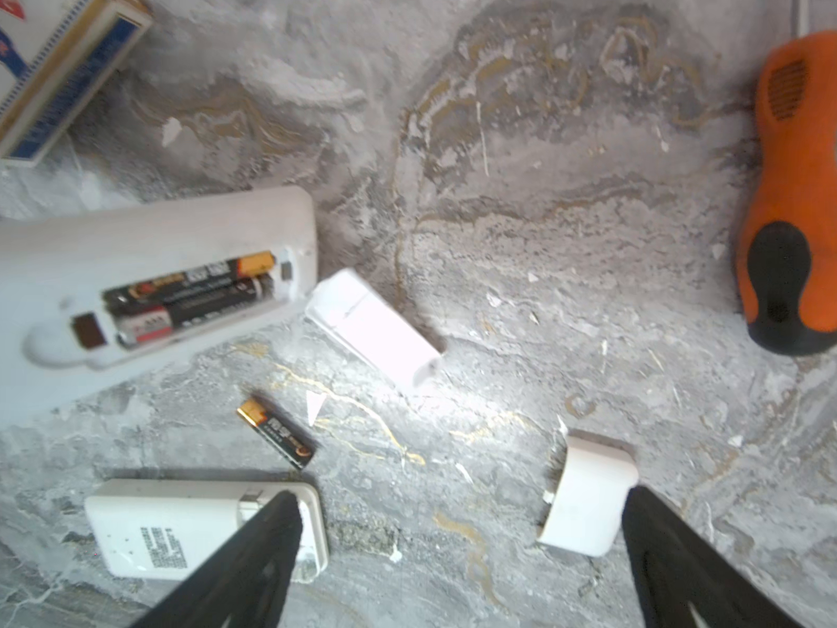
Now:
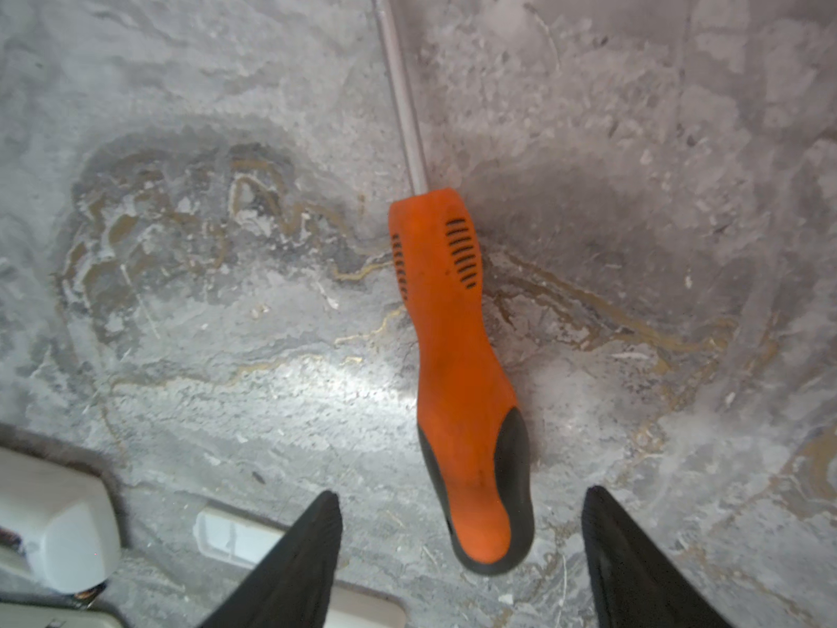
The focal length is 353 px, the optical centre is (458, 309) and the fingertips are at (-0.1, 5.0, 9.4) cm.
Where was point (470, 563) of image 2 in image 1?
[802, 334]
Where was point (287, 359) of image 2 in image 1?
[605, 197]
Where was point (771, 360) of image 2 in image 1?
out of view
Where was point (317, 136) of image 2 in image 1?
[698, 2]
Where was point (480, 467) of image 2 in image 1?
out of view
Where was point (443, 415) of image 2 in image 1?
[820, 200]
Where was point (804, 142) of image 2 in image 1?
out of view
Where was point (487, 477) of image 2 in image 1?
out of view
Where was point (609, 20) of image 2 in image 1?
out of view
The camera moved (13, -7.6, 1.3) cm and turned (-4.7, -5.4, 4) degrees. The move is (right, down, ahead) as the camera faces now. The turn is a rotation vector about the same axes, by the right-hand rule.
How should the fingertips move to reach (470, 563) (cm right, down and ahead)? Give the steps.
Match in image 1: (802, 334)
Lens distortion: small
With the camera's turn undone = (802, 334) rotated by (4.7, 5.4, -4) degrees = (874, 278)
Disparity in x = 874 - 470 = 404 px
Pixels from centre = 874 - 458 = 416 px
Depth = (focal length × move right - pixels from centre × move ahead) / disparity = (353 × 13 - 416 × 1.3) / 404 = (4589 - 540.8) / 404 = 4048.2 / 404 = 10.0 cm
Right of the camera ≈ 0.3 cm
Down from the camera ≈ 6.8 cm
Offset = (right, down, depth) - fingertips = (0.3, 6.8, 10.0) - (-0.1, 5.0, 9.4) = (0.4, 1.8, 0.6) cm
Would closing now pinch that exact spot? maybe
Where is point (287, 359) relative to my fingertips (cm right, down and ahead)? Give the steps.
Match in image 1: (605, 197)
Lens distortion: small
With the camera's turn undone = (605, 197) rotated by (4.7, 5.4, -4) degrees = (641, 146)
Disparity in x = 641 - 287 = 354 px
Pixels from centre = 641 - 458 = 183 px
Depth = (focal length × move right - pixels from centre × move ahead) / disparity = (353 × 13 - 183 × 1.3) / 354 = (4589 - 237.9) / 354 = 4351.1 / 354 = 12.3 cm
Right of the camera = (x - centre x) × depth / focal length = (287 - 458) × 12.3 / 353 = -6.0 cm
Down from the camera = (y - centre y) × depth / focal length = (359 - 309) × 12.3 / 353 = 1.7 cm
Offset = (right, down, depth) - fingertips = (-6.0, 1.7, 12.3) - (-0.1, 5.0, 9.4) = (-5.9, -3.3, 2.9) cm
Would closing now pinch that exact spot? no
